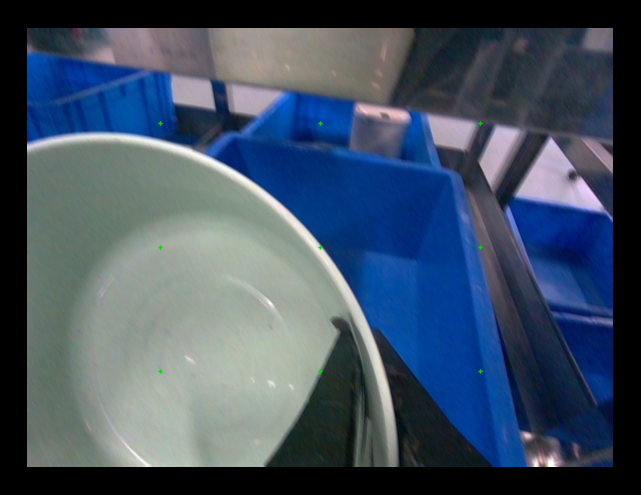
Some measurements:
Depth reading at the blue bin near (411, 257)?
Roughly 25.1 in.
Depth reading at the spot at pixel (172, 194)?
Roughly 3.7 in.
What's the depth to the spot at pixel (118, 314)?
Roughly 4.5 in.
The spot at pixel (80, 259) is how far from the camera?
Roughly 4.3 in.
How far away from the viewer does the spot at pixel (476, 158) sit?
Roughly 36.3 in.
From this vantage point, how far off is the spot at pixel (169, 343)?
Roughly 4.6 in.
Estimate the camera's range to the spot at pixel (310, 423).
Roughly 2.6 in.
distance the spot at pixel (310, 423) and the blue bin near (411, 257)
Roughly 23.3 in.
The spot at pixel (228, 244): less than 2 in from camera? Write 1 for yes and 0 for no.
0
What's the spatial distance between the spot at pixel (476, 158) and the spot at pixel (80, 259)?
Roughly 37.8 in.
